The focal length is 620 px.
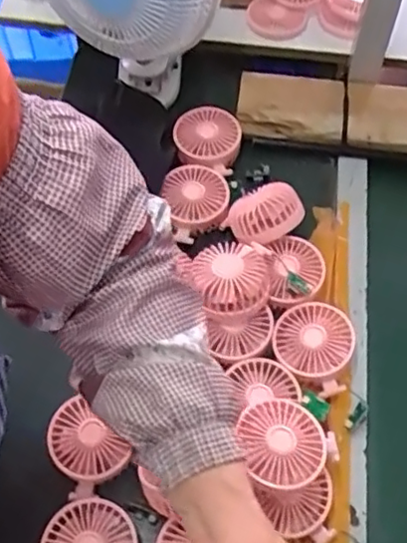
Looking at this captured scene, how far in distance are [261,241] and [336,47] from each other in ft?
1.212

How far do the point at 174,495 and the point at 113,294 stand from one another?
0.128 metres

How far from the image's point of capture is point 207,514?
353mm

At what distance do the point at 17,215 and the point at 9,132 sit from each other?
0.045 meters

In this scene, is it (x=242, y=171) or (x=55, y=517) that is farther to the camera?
(x=242, y=171)

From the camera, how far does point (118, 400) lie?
37.8 cm

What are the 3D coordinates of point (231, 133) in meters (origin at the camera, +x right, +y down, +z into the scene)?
(0.038, -0.186, 0.844)

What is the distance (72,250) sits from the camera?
354mm

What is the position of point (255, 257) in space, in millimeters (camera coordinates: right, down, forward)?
(58, -15, 690)

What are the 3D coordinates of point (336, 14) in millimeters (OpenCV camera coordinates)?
(200, -384, 941)

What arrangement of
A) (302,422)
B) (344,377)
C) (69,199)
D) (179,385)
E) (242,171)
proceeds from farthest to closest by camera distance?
(242,171)
(344,377)
(302,422)
(179,385)
(69,199)

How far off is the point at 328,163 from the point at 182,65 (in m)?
0.266

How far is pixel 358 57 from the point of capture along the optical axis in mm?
936

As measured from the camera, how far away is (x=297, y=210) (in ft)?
2.409

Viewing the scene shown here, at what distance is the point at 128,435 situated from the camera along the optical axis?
373 mm

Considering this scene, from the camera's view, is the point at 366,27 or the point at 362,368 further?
the point at 366,27

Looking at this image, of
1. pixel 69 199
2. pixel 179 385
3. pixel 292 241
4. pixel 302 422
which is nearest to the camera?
pixel 69 199

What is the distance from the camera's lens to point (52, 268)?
1.158ft

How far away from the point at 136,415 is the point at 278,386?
12.67 inches

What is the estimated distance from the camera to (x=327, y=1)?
3.110 feet

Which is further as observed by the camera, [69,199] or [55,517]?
[55,517]

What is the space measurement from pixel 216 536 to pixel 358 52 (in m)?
0.786

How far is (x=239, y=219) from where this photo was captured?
0.757 meters
